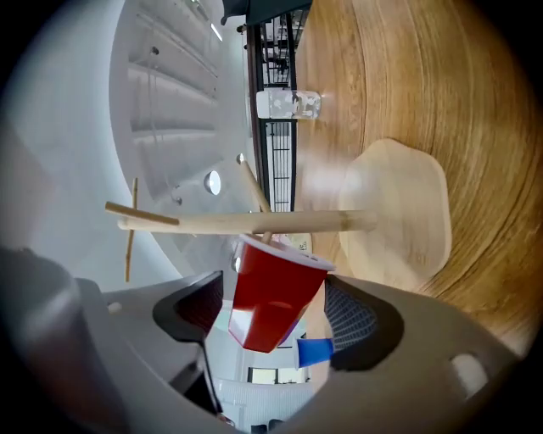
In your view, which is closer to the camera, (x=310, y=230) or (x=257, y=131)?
(x=310, y=230)

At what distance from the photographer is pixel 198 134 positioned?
152.35 inches

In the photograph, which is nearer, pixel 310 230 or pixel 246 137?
pixel 310 230

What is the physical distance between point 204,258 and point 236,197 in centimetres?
404.2

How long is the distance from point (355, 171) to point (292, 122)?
2.177 feet

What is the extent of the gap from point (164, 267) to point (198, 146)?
4.248m

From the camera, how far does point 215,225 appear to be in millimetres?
112

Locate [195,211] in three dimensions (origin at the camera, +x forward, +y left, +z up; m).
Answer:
(3.896, 2.536, 0.023)

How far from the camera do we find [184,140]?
3247 mm

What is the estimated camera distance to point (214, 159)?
5167 mm

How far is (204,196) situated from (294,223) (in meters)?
5.101

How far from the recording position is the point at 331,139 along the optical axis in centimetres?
21.8

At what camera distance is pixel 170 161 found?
276.5 cm

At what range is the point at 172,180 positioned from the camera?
115.41 inches

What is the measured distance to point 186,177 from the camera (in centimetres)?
347.9

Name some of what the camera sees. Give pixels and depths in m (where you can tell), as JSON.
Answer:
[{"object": "stem", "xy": [247, 223], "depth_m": 0.111}, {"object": "red cup", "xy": [272, 297]}]

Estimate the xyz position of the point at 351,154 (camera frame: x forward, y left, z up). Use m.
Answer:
(0.160, -0.117, 0.084)

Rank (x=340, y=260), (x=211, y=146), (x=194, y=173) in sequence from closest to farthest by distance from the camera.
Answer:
(x=340, y=260) < (x=194, y=173) < (x=211, y=146)
